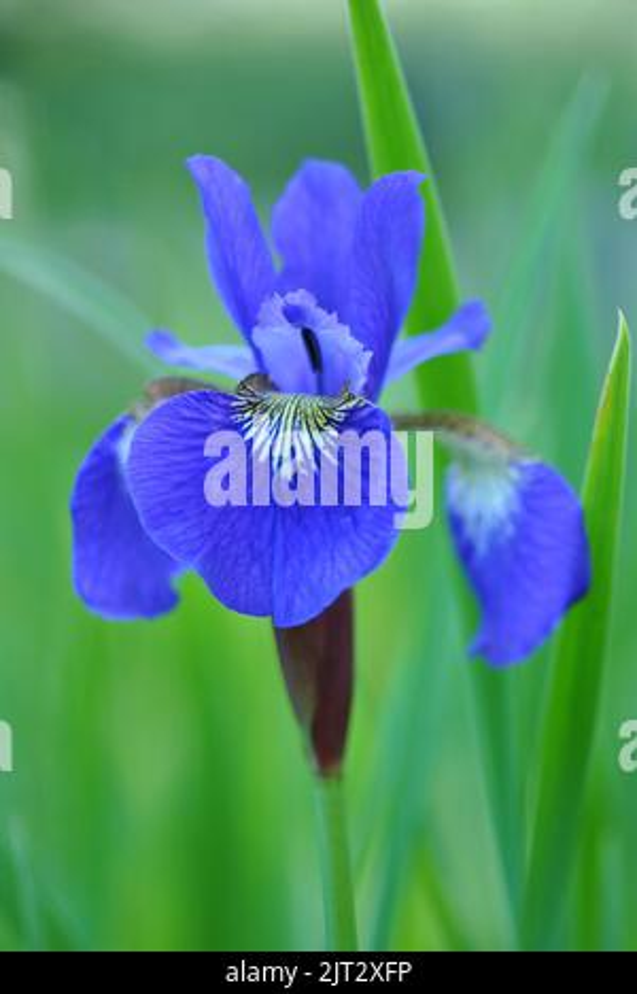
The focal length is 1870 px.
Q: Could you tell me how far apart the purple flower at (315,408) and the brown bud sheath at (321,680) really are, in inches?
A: 1.5 inches
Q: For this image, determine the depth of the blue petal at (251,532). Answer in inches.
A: 9.9 inches
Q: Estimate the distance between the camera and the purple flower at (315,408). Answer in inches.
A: 10.5 inches
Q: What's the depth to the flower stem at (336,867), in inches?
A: 10.7 inches
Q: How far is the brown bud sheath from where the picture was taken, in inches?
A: 10.5 inches
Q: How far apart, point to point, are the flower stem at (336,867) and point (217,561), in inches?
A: 2.1 inches
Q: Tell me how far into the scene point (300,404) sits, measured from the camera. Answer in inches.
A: 10.6 inches
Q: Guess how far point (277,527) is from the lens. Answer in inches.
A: 10.0 inches
